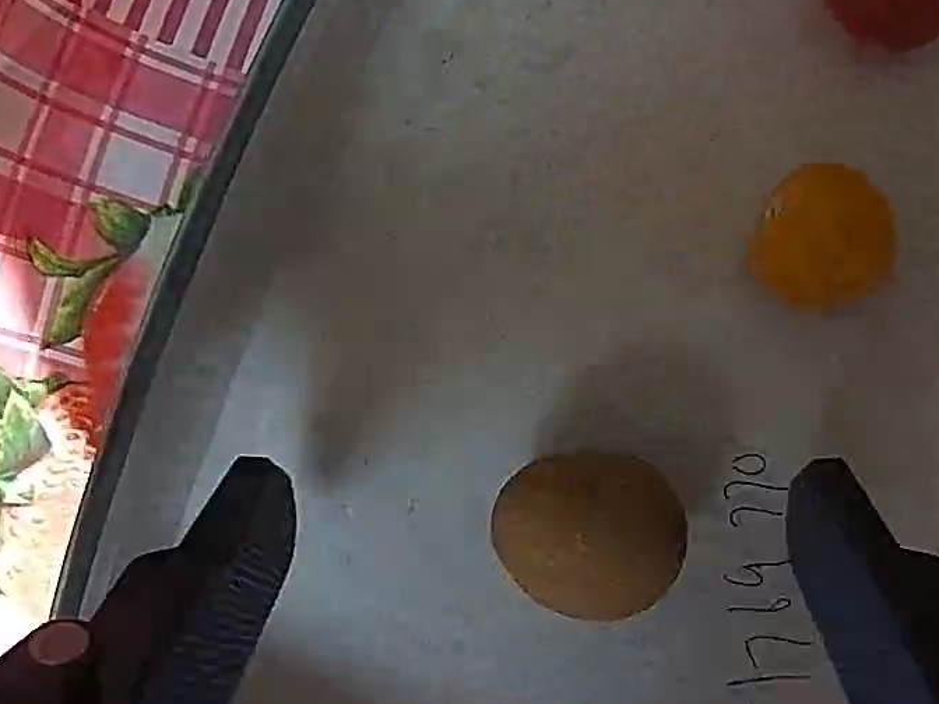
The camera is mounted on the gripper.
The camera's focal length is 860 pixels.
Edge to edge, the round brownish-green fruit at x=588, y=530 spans 2.7 centimeters.
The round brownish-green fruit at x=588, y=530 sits 10.9 centimeters from the camera.
